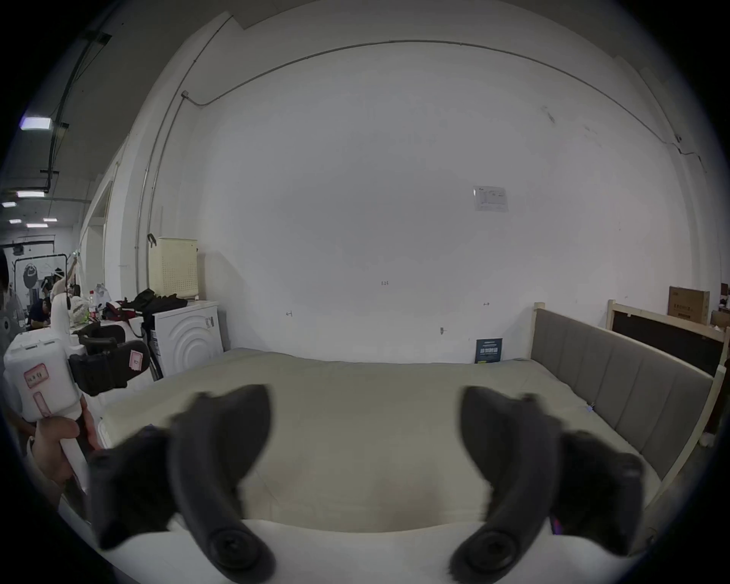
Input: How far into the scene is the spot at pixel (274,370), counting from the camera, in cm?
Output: The spot at pixel (274,370) sits about 107.2 centimeters away.
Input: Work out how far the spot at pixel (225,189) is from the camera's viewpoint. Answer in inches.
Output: It's 56.2 inches away.
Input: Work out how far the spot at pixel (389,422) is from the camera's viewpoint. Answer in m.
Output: Approximately 0.671 meters.
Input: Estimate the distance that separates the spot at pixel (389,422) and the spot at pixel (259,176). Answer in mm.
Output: Somewhere around 1744 millimeters.
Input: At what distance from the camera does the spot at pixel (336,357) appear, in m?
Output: That's 1.344 meters.
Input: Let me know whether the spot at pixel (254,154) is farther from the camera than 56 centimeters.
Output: Yep.
